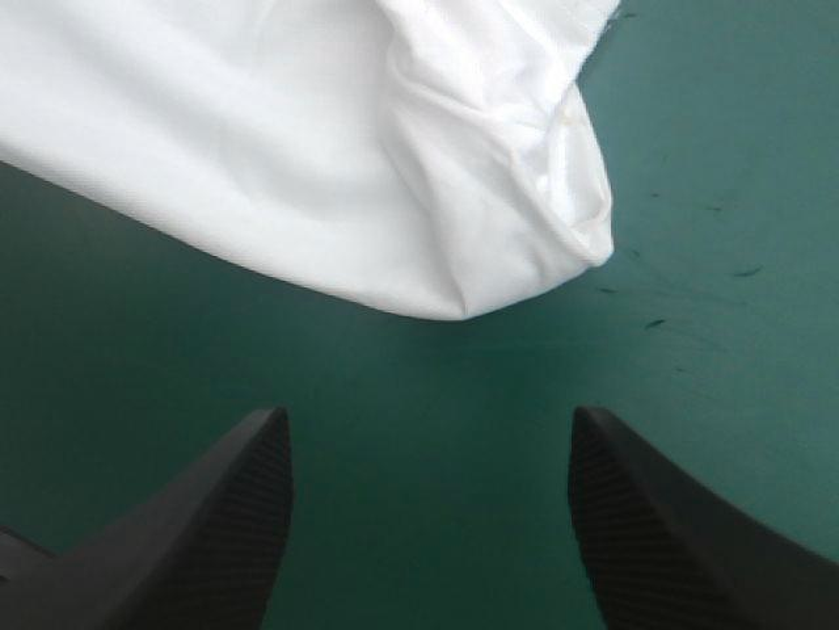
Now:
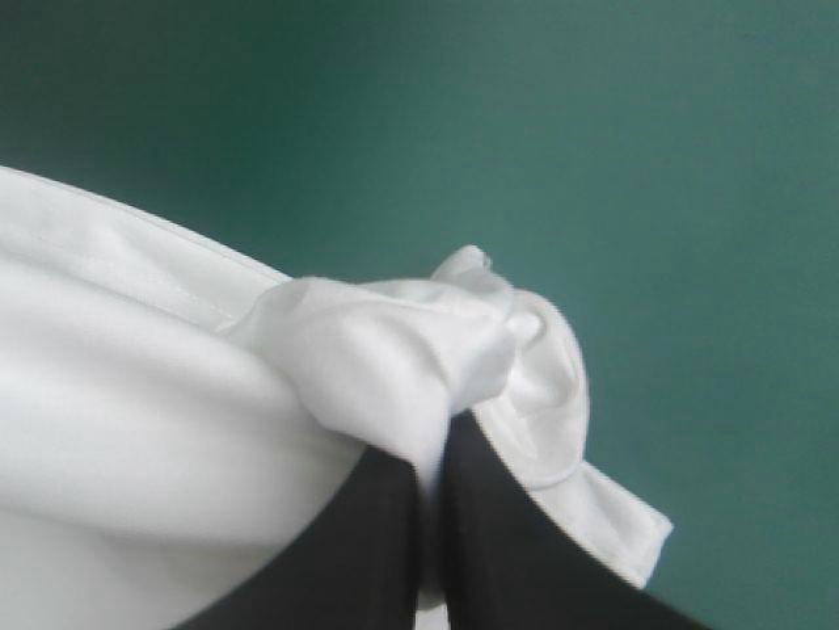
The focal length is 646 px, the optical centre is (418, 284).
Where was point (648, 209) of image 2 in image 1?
out of view
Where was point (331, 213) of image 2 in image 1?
out of view
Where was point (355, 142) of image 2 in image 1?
out of view
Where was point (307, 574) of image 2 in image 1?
on the gripper
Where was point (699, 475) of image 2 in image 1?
out of view
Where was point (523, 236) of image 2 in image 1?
out of view
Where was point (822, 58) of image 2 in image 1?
out of view
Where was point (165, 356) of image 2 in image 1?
out of view
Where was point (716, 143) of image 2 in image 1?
out of view
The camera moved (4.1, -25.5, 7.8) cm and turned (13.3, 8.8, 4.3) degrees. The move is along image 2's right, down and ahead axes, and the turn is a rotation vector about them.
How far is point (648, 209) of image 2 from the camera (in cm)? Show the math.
Match in image 1: out of view, so can't triangulate
Depth by eye ≈ 19.0 cm
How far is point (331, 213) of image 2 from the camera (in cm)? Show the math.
Match in image 1: out of view, so can't triangulate
Depth by eye ≈ 18.7 cm
